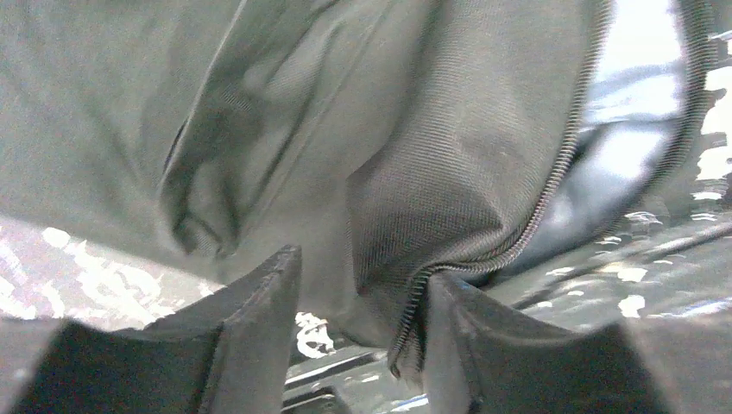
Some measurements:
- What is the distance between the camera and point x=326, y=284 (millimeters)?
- About 290 mm.
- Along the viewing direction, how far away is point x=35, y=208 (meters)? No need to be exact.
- Looks like 0.27 m.
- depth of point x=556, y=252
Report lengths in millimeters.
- Looks like 299 mm.
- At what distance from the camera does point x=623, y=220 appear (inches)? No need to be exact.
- Close to 11 in.
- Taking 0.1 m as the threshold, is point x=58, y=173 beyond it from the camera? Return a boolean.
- True
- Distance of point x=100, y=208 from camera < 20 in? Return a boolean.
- True
